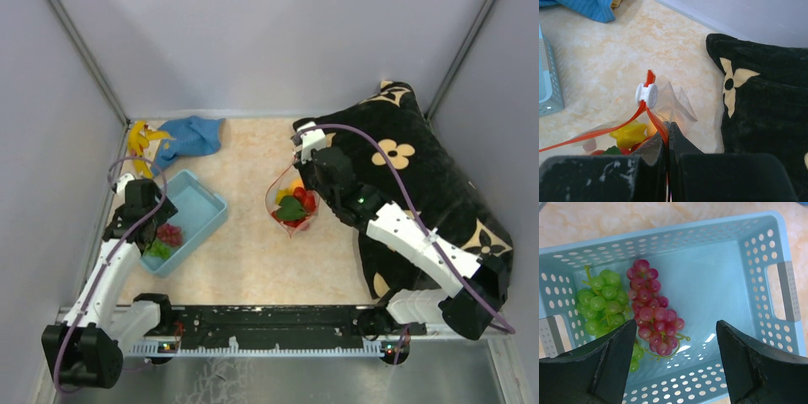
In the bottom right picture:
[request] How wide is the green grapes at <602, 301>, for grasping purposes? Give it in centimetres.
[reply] It's about 2 cm across.
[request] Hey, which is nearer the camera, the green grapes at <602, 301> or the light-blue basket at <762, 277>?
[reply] Looks like the green grapes.
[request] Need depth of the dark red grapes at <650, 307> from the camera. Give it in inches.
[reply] It's 9 in away.
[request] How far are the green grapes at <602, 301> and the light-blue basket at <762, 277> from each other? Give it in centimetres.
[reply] I'd say 23 cm.
